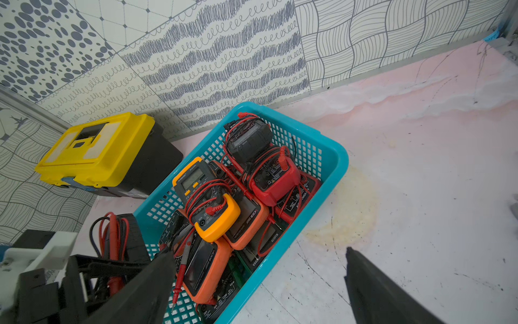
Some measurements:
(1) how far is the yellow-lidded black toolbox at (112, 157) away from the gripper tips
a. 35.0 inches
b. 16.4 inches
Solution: b
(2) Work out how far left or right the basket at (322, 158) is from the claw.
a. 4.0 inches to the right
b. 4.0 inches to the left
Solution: a
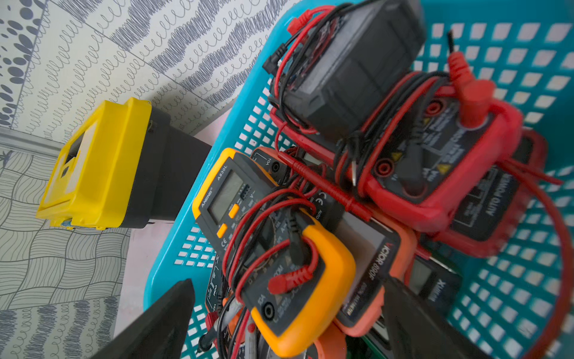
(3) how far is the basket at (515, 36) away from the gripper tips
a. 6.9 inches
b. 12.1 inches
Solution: a
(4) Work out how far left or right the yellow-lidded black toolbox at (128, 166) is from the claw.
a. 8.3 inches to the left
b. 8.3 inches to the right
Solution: a
